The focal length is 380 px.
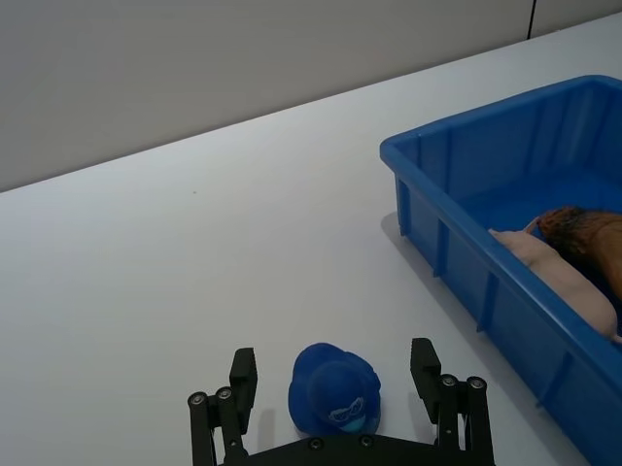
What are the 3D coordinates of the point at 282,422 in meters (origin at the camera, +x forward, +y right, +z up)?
(0.188, -0.015, -0.097)

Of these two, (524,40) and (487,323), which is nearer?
(487,323)

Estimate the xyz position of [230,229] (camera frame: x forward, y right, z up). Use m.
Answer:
(0.291, -0.062, -0.002)

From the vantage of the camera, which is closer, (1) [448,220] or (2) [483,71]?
(1) [448,220]

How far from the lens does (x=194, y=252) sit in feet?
0.904

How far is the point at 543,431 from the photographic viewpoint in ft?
0.565

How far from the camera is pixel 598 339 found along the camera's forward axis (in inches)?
4.97

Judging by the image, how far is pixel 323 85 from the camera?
0.485 m

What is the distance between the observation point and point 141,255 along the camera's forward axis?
28.0 centimetres

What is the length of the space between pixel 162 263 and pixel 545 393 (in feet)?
0.780

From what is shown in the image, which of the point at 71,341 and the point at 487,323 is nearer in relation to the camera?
the point at 487,323

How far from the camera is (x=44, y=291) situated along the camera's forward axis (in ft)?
0.858

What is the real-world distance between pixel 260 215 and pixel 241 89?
0.220 m

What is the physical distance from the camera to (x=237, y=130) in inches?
17.06

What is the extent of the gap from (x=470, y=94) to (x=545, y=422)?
0.356 metres

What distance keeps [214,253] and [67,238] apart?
0.135m

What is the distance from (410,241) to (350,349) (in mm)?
91

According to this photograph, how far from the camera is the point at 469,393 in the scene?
0.458 feet

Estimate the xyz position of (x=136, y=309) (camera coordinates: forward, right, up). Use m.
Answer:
(0.239, -0.110, -0.052)

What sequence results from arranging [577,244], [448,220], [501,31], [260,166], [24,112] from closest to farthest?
[448,220] < [577,244] < [260,166] < [24,112] < [501,31]

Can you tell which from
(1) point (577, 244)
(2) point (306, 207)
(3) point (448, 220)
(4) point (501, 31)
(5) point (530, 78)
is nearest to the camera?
(3) point (448, 220)

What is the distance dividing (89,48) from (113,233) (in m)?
0.210

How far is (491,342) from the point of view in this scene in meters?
0.206
